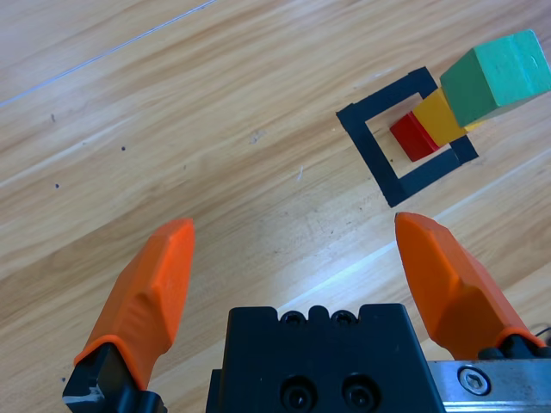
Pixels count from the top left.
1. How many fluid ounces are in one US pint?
16 fluid ounces
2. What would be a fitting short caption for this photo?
Gripper above colorful blocks
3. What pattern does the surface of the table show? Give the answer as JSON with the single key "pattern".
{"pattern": "wood grain"}
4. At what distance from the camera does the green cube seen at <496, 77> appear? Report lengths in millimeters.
202mm.
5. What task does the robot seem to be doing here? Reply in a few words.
Stacking or picking up blocks
